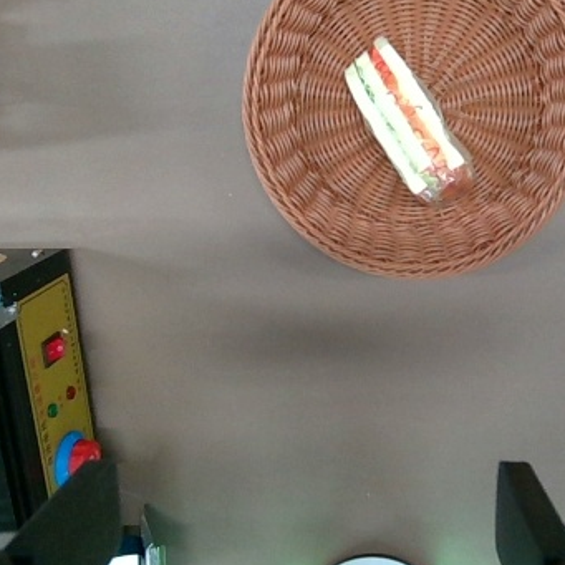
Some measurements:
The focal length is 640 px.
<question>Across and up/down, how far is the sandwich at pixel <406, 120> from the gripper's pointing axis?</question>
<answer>right: 5.0cm and up: 10.7cm</answer>
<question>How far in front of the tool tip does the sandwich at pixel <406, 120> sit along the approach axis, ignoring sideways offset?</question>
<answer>35.4cm</answer>
